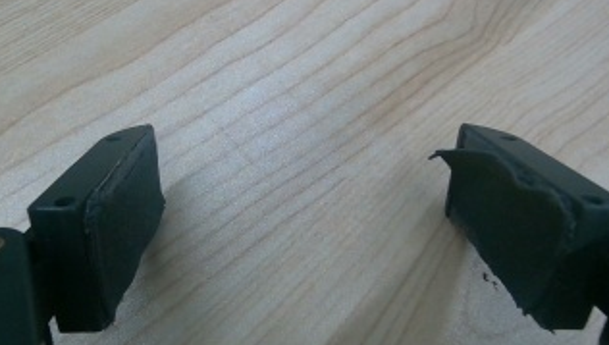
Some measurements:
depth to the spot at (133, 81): 12 centimeters
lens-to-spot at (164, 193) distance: 11 centimeters
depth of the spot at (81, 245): 6 centimeters
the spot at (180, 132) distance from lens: 12 centimeters
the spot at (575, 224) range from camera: 7 centimeters
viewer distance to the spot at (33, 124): 11 centimeters
